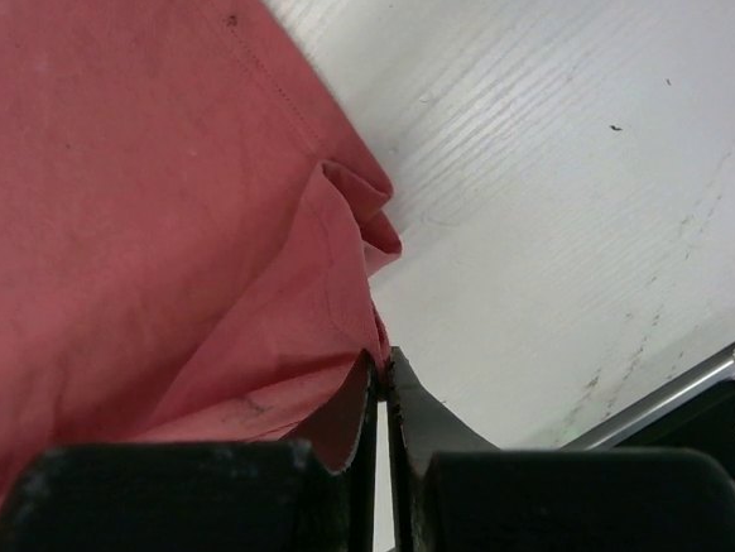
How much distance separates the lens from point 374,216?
0.716 ft

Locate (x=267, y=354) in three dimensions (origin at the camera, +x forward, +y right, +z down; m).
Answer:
(0.234, -0.047, 0.037)

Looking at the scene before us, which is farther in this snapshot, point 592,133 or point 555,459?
point 592,133

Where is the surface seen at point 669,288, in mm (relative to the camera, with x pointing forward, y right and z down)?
(240, 151, 6)

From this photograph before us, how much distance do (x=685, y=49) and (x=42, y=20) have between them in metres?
0.242

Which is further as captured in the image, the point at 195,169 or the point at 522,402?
the point at 522,402

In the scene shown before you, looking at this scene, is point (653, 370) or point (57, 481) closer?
point (57, 481)

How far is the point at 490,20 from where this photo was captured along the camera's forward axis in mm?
185

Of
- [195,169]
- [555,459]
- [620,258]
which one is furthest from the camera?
[620,258]

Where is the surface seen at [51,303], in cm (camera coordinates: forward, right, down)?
(23.7, -14.8, 1.3)

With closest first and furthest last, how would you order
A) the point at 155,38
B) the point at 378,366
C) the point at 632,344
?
the point at 378,366 < the point at 155,38 < the point at 632,344

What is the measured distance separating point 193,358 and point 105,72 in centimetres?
13.3

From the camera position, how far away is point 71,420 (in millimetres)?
271

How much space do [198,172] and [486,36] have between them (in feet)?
0.415

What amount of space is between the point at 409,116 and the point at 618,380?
185 millimetres

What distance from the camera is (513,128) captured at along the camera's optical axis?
0.668ft

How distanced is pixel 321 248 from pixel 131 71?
0.098 meters

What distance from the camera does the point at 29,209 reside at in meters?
0.216

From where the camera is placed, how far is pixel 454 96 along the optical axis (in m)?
0.198

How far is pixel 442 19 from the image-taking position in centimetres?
18.5

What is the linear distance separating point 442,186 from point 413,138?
24mm

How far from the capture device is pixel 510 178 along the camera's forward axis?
214mm

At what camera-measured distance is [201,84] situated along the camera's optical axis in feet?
0.635
